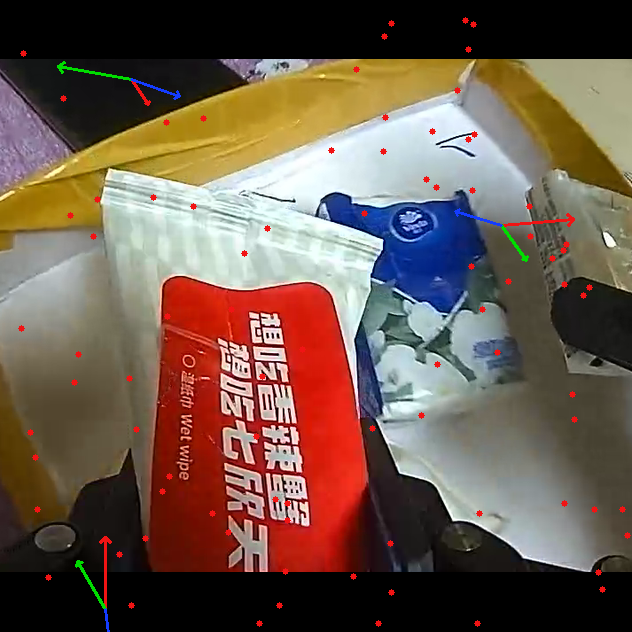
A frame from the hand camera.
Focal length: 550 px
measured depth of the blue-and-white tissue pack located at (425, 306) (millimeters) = 158
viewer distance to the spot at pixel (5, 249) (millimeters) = 134
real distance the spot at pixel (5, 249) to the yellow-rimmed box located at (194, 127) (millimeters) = 66
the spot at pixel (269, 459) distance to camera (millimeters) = 92
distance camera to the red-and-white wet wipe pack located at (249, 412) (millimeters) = 95
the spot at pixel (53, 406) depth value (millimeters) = 141
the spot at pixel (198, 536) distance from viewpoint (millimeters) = 82
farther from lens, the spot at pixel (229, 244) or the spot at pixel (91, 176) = spot at pixel (91, 176)
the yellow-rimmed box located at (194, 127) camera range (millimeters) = 154
